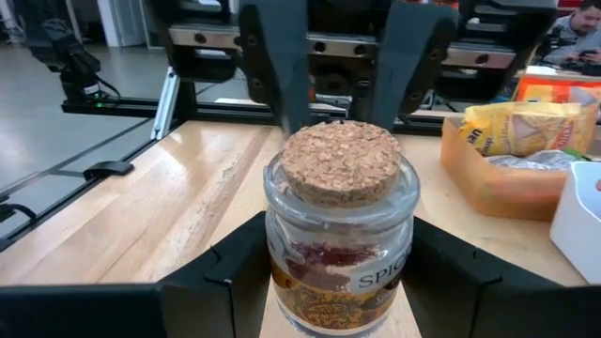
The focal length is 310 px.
**Question:** Can you measure the cork-stoppered spice jar located at column 340, row 235 to the spot at column 100, row 238?
**Answer:** 32.2 cm

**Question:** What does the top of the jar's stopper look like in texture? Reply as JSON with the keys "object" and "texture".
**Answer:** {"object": "jar stopper", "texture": "speckled and grainy"}

**Question:** 10 cm: is the cork-stoppered spice jar located at column 340, row 235 farther than that from the camera? True or false?
**Answer:** False

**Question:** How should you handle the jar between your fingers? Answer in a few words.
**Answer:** Grip gently and keep it upright.

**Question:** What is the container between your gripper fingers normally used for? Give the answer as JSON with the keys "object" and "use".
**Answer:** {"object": "spice jar", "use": "storing spices"}

**Question:** Can you tell how far the spot at column 484, row 164 is from the camera?
**Answer:** 34.3 cm

**Question:** Would you say the spot at column 100, row 238 sits under 20 cm away from the camera? True or false?
**Answer:** False

